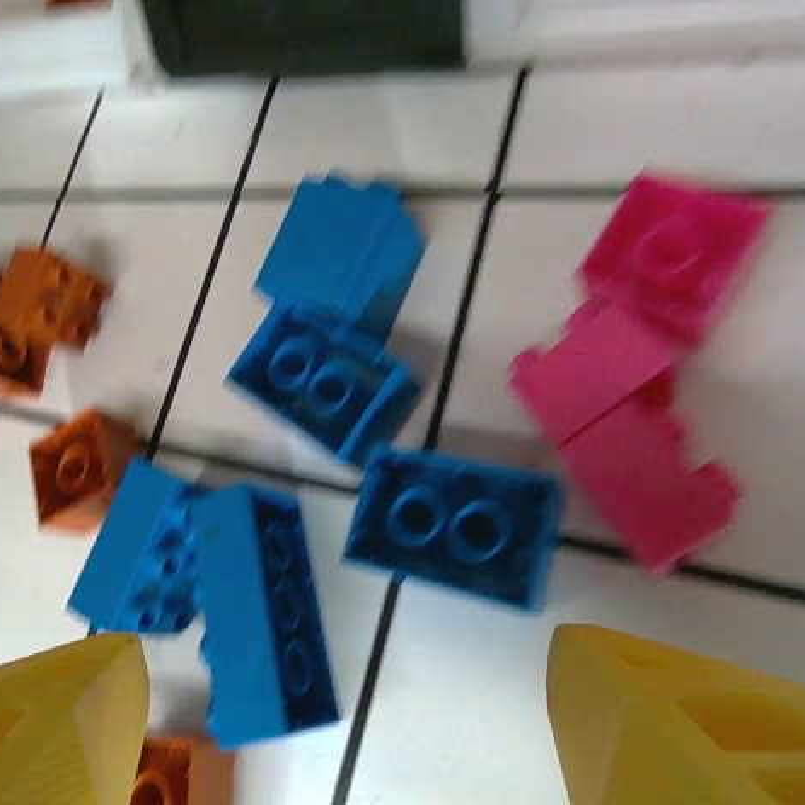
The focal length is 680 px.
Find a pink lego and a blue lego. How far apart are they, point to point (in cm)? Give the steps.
Pink lego: at (667, 254), depth ~ 16.0 cm
Blue lego: at (471, 527), depth ~ 16.3 cm
Gap across the image ~ 8.0 cm
Depth gap = 16.3 - 16.0 = 0.3 cm
Distance = sqrt(gap across the image**2 + depth gap**2) = sqrt(8.0**2 + 0.3**2) = 8.0 cm
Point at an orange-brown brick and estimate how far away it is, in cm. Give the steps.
Position in the image: (81, 461)
Edge pixels: (44, 525), (103, 414)
Size in the image = sqrt((103 - 44)**2 + (525 - 414)**2) = 126 px
Real size ~ 4.1 cm
Depth = focal length * real size / size in the image = 680 * 4.1 / 126 = 22.1 cm
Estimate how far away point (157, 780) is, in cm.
17.6
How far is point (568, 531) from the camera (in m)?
0.171
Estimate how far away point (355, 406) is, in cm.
18.5
